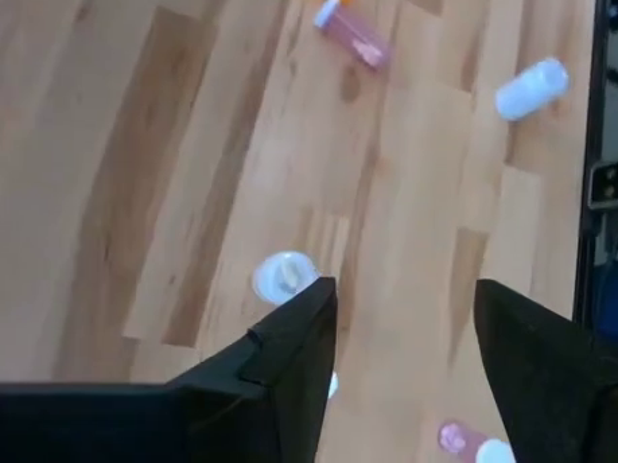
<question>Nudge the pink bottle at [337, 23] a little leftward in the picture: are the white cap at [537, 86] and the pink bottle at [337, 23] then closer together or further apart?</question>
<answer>further apart</answer>
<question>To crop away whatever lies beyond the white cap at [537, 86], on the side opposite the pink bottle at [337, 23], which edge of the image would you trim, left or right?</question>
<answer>right</answer>
